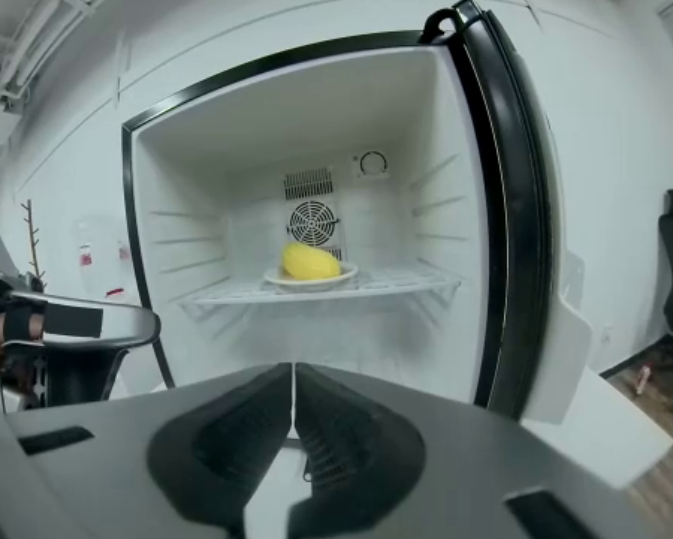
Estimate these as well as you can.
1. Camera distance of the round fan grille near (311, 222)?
~40.4 cm.
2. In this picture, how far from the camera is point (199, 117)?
~20.4 cm.
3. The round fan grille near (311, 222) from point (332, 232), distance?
~4.3 cm.
